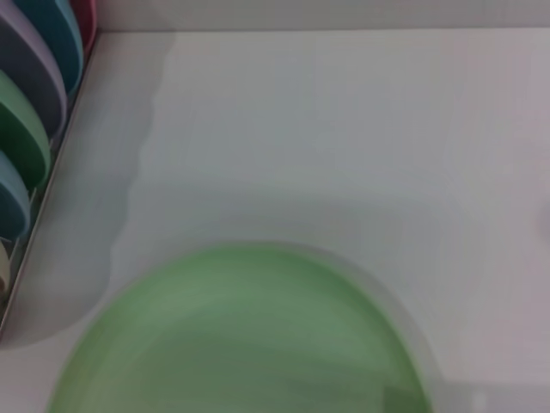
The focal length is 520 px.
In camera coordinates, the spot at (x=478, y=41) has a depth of 0.31 meters.
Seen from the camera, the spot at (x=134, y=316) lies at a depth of 0.29 meters.
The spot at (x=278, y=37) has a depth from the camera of 0.36 meters.
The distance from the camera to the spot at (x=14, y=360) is 0.31 meters.
